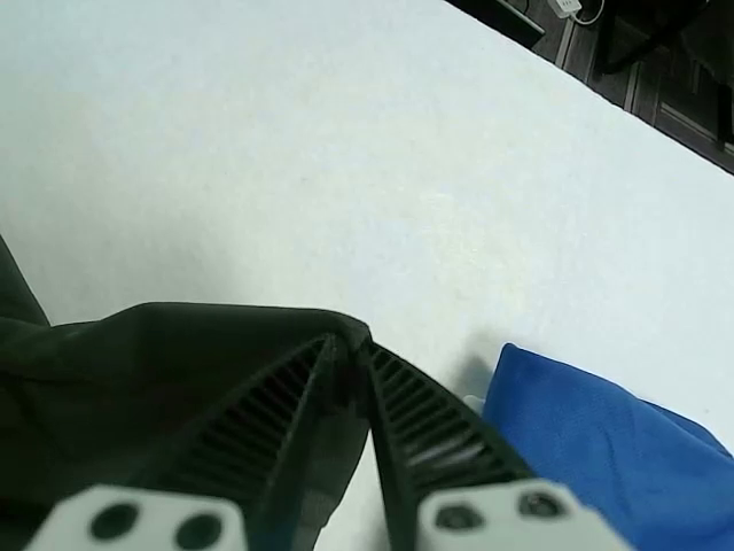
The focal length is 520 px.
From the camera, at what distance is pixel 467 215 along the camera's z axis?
271 mm

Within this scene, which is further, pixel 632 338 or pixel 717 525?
pixel 632 338

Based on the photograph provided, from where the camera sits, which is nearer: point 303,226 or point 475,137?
point 303,226

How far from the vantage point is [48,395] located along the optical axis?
179mm

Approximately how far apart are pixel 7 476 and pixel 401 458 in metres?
0.156

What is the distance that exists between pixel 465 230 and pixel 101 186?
0.170m

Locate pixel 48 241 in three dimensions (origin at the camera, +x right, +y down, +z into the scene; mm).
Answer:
(-132, -14, 207)

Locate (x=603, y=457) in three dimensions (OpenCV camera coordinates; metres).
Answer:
(0.087, 0.070, 0.201)

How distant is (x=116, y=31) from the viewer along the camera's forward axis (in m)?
0.246

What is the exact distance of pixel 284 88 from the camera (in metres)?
0.263

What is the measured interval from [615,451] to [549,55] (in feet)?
4.869

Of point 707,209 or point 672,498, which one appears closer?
point 672,498

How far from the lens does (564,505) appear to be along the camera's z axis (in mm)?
75

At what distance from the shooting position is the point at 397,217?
0.258 m

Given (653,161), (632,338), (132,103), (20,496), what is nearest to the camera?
(20,496)

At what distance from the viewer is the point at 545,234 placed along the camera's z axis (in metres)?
0.283

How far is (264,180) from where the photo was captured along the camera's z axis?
0.798 feet

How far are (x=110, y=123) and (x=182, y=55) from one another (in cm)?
5.1

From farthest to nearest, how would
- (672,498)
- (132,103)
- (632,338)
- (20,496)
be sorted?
1. (632,338)
2. (132,103)
3. (672,498)
4. (20,496)

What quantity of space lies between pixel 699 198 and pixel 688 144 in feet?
4.637

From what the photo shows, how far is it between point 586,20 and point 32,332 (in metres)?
1.743

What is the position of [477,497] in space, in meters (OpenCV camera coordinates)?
(0.015, 0.033, 0.076)

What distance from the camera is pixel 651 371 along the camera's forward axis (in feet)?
0.901
